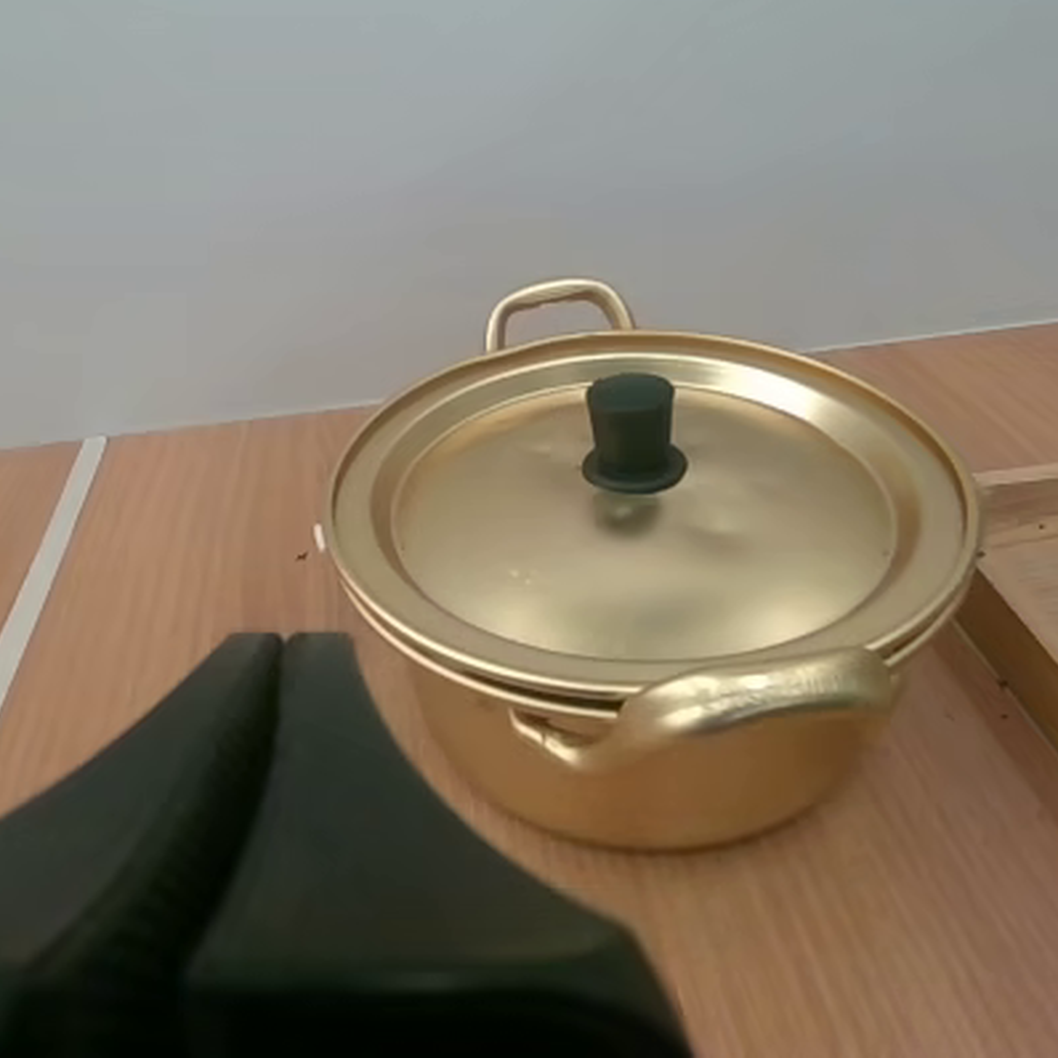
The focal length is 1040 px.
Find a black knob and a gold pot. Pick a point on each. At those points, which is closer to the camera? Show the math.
Black knob: pixel (634, 429), depth ~ 26.8 cm
Gold pot: pixel (660, 634), depth ~ 23.4 cm
Depths: 23.4 < 26.8
Answer: gold pot
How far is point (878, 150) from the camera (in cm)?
44.4
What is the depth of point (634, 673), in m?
0.217
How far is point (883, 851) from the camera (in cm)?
25.8
